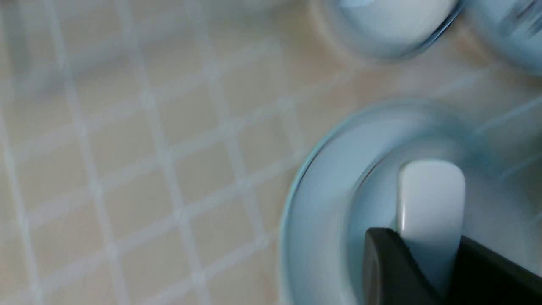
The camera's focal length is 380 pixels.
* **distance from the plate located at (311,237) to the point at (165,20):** 19.4 cm
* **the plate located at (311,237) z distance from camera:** 26.9 cm
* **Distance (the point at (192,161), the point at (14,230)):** 12.3 cm
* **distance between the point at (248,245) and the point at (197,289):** 4.5 cm
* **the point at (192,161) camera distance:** 27.8 cm
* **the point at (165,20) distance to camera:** 28.9 cm
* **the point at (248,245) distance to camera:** 27.2 cm
